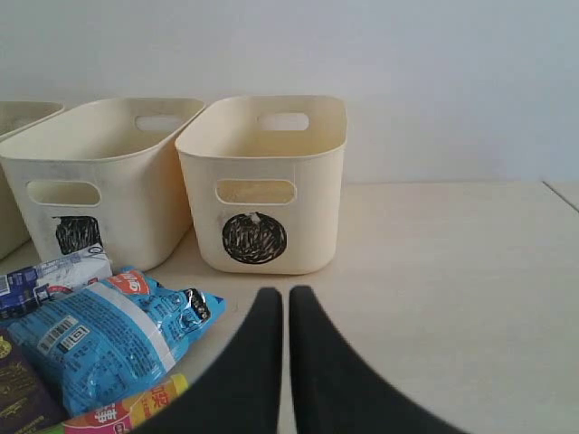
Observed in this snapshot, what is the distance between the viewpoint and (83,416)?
294 mm

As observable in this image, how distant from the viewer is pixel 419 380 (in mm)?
359

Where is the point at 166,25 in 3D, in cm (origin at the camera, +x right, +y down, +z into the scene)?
(-16.2, -22.9, 59.6)

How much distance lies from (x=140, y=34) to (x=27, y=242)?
30.8cm

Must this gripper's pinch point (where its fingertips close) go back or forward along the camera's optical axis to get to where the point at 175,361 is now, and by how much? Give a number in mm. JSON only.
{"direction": "forward", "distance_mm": 235}

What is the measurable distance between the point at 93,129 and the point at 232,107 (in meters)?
0.196

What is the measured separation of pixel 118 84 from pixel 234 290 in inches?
14.21

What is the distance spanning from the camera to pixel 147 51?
614 mm

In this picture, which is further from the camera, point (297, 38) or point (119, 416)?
point (297, 38)

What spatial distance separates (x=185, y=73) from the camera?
627 millimetres

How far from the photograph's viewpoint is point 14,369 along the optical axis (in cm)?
32.2

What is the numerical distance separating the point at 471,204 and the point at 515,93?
0.537 ft

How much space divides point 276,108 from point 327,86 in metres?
0.078

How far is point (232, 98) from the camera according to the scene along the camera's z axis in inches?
24.26

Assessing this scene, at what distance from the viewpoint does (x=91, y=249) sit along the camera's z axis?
45.3 centimetres

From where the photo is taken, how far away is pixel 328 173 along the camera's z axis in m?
0.431

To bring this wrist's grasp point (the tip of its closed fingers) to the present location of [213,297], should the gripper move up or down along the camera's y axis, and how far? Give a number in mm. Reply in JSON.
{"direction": "down", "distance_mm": 57}

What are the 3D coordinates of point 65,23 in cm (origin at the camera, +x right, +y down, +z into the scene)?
(-29.7, -23.4, 60.1)

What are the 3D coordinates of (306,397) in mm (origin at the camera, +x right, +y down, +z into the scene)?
(3, 31, 70)

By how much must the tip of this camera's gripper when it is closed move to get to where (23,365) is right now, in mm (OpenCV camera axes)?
(-193, 90, 208)

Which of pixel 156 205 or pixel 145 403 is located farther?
pixel 156 205

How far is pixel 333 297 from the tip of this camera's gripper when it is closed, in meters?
0.345

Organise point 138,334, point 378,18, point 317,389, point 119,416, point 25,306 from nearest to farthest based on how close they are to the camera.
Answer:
point 317,389
point 119,416
point 138,334
point 25,306
point 378,18

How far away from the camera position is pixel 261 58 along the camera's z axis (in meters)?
0.611

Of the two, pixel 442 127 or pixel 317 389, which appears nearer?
pixel 317 389

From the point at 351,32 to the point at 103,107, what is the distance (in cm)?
35.9

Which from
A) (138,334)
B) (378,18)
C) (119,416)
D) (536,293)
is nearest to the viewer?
(119,416)
